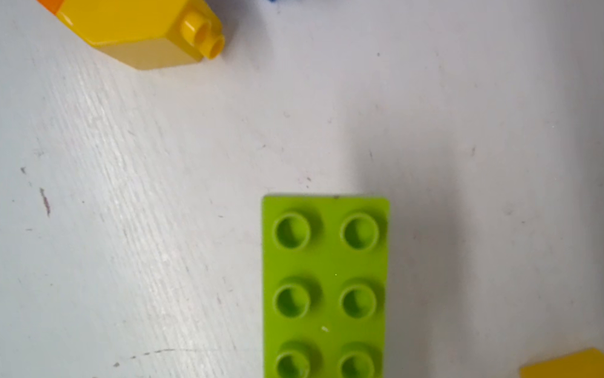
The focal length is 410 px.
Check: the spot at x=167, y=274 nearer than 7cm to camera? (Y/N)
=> N
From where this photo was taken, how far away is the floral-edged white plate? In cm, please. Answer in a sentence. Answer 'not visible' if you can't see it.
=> not visible
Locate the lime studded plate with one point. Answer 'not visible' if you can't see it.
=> x=326, y=294
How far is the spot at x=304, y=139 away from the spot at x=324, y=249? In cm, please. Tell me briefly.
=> 6.4cm
